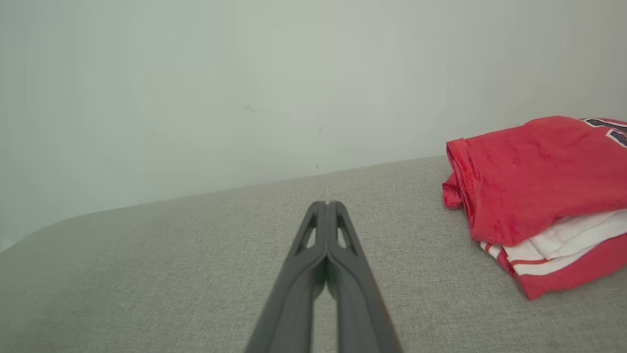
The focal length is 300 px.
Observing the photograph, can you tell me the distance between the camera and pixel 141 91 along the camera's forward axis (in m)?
0.704

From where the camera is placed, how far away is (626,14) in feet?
1.600

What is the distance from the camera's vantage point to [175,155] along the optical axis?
772 millimetres

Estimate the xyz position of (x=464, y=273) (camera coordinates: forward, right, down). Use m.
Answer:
(0.222, 0.115, 0.075)

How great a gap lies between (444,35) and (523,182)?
0.436 metres

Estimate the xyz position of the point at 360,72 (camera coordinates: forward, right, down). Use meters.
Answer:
(0.612, 0.098, -0.218)

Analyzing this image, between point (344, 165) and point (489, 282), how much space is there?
0.522m

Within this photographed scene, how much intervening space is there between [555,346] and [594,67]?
649 mm

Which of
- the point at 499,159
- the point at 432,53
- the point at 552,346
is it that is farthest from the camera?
the point at 432,53

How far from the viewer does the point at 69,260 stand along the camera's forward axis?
42.6cm

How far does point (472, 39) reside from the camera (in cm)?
55.2

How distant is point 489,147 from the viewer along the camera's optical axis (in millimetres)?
278

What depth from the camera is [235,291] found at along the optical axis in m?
0.267

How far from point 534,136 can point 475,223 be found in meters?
0.116

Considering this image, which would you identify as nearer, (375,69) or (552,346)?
(552,346)

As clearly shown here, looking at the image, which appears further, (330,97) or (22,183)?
(22,183)

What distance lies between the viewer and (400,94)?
0.623 m
